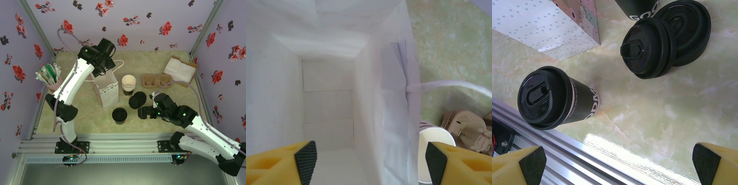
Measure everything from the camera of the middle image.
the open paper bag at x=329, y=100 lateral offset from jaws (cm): left: 9.7
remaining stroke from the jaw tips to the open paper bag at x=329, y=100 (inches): 8.8
